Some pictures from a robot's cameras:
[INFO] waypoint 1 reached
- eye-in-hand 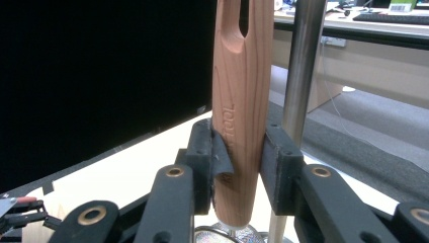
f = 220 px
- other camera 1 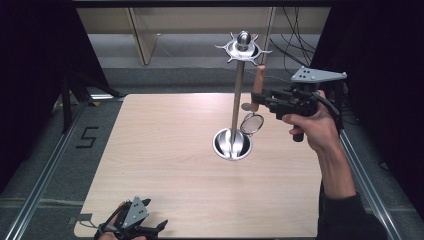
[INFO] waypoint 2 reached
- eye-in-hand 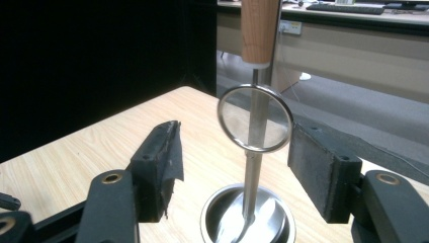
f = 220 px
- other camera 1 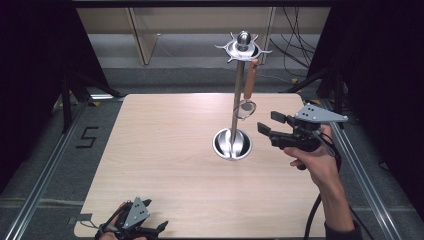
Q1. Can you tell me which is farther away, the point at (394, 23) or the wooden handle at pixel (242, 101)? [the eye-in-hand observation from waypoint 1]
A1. the point at (394, 23)

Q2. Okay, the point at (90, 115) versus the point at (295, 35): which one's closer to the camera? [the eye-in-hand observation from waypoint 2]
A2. the point at (90, 115)

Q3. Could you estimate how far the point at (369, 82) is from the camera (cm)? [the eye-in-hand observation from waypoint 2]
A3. 143.0 cm

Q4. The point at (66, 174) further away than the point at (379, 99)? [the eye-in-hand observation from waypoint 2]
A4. no

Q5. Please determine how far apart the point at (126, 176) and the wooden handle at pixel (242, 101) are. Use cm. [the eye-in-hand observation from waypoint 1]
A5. 52.3 cm

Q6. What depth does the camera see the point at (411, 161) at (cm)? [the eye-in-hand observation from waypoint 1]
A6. 138.4 cm

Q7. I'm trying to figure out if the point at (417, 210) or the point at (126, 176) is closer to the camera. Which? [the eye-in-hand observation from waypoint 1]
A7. the point at (417, 210)

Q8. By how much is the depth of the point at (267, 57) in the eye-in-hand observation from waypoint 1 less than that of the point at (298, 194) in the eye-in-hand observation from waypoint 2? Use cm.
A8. 30.5 cm

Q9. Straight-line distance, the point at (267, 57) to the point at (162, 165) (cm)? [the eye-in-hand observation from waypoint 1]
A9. 51.8 cm

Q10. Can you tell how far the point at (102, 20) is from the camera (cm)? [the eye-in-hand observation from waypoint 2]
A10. 84.2 cm

